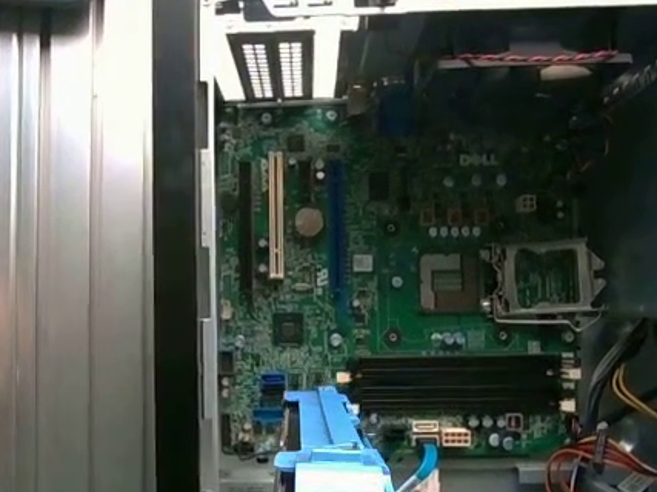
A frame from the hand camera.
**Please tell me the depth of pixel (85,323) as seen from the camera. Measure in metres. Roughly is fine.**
0.43 m from the camera.

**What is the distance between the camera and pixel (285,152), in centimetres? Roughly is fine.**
The camera is 43 cm from pixel (285,152).

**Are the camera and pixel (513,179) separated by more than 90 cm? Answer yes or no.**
No.

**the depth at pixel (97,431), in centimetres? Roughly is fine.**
About 42 cm from the camera.

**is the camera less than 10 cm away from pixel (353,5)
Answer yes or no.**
No.

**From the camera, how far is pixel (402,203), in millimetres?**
416 mm.

